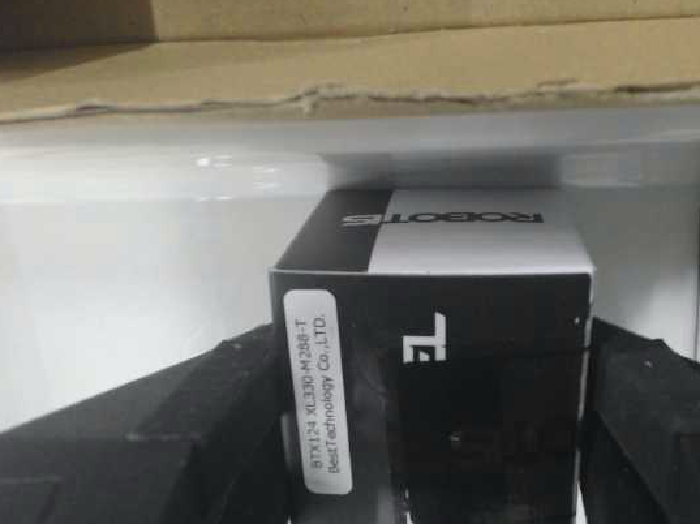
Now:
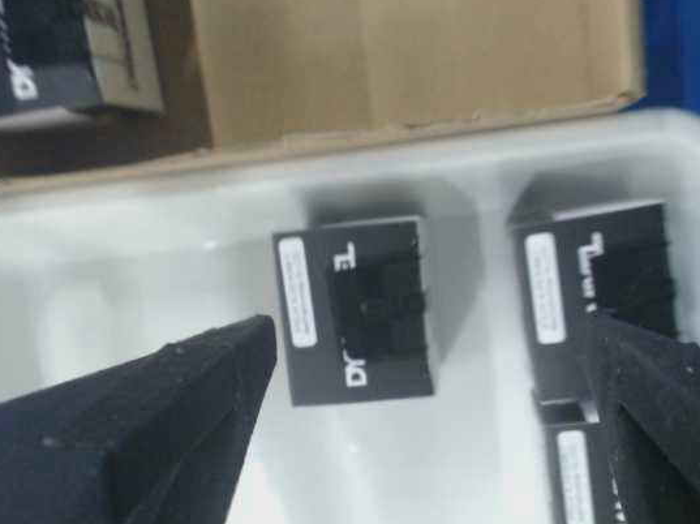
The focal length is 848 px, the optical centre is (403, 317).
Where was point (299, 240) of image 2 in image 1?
[327, 298]
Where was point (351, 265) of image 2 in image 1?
[437, 355]
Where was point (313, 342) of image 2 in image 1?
[345, 487]
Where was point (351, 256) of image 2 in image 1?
[439, 339]
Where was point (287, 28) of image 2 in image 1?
out of view
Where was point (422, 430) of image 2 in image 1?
hidden
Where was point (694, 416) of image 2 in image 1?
on the gripper
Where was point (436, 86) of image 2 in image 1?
out of view
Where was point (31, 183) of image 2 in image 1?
out of view
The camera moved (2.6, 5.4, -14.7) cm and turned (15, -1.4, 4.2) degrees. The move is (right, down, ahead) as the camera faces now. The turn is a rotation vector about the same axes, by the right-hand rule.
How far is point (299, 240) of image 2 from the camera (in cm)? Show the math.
Match in image 1: (327, 298)
Lens distortion: small
With the camera's turn undone = (327, 298) rotated by (-15, 1.4, -4.2) degrees = (353, 529)
Shift in y = 529 - 240 = 289 px
Pixels from centre = 529 - 317 = 212 px
Depth = (focal length × move down - pixels from centre × move ahead) / shift = (848 × 5.4 - 212 × (-14.7)) / 289 = (4579.2 - (-3116.4)) / 289 = 7695.6 / 289 = 26.6 cm
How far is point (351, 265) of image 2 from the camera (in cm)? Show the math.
Match in image 1: (437, 355)
Lens distortion: small
With the camera's turn undone = (437, 355) rotated by (-15, 1.4, -4.2) degrees = (471, 582)
Shift in y = 582 - 265 = 317 px
Pixels from centre = 582 - 317 = 265 px
Depth = (focal length × move down - pixels from centre × move ahead) / shift = (848 × 5.4 - 265 × (-14.7)) / 317 = (4579.2 - (-3895.5)) / 317 = 8474.7 / 317 = 26.7 cm
